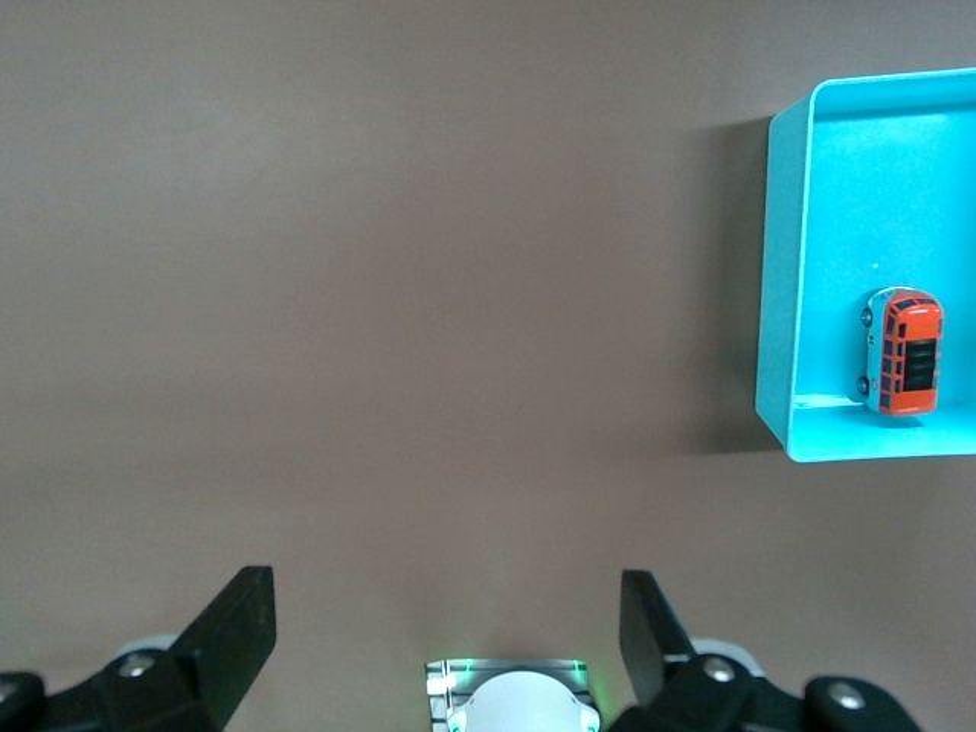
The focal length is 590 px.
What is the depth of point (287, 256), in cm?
60.3
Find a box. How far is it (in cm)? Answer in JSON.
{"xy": [783, 275], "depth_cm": 53.0}
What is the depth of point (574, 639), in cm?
70.7
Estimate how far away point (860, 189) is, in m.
0.569
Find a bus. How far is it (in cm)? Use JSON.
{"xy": [906, 351], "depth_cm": 55.5}
